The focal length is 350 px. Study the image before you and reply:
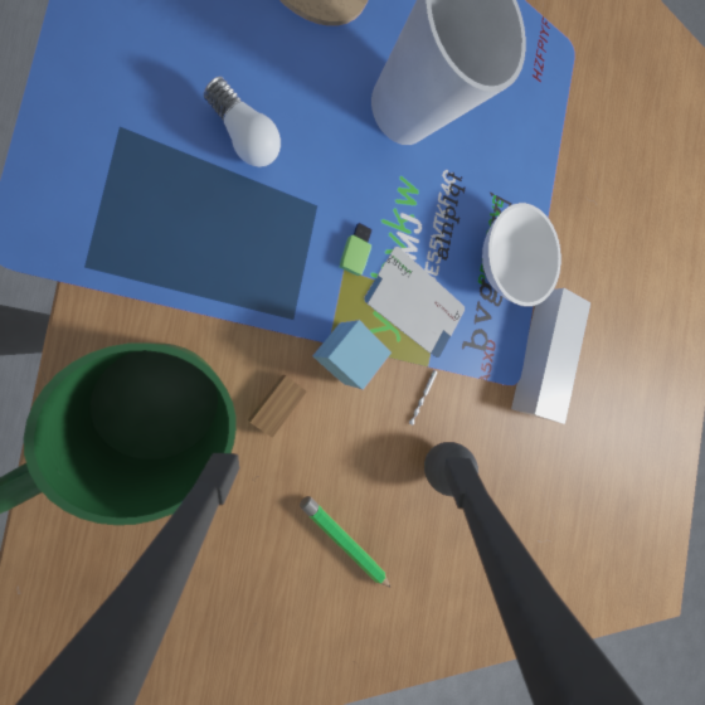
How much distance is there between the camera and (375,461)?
0.28 m

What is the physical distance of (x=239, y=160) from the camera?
9.15 inches

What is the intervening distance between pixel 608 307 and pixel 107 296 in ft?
1.57

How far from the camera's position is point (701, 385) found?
0.50 m

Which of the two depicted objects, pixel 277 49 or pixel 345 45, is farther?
pixel 345 45

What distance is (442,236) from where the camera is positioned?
30.2 centimetres

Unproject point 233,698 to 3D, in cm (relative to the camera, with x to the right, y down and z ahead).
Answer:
(-8.1, 23.6, 24.2)

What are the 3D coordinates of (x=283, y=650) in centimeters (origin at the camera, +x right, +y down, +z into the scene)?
(-5.0, 21.5, 25.5)

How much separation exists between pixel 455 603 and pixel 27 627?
0.31 m

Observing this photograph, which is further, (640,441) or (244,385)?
(640,441)

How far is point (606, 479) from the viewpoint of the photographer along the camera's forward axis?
410 mm

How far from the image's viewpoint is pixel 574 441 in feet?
1.26

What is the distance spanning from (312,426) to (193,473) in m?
0.10

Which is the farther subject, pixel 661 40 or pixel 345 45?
pixel 661 40

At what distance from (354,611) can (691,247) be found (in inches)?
23.86

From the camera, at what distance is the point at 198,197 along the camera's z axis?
223mm

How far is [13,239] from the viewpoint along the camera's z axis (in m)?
0.19

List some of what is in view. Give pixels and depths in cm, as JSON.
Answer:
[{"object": "USB stick", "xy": [356, 251], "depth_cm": 26.1}, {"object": "mug", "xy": [122, 434], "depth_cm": 20.8}, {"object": "pencil", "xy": [344, 540], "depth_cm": 26.3}, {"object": "ball", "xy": [438, 461], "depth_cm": 27.4}, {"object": "cube", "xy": [353, 354], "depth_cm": 23.3}, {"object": "block", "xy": [277, 406], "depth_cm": 23.9}]
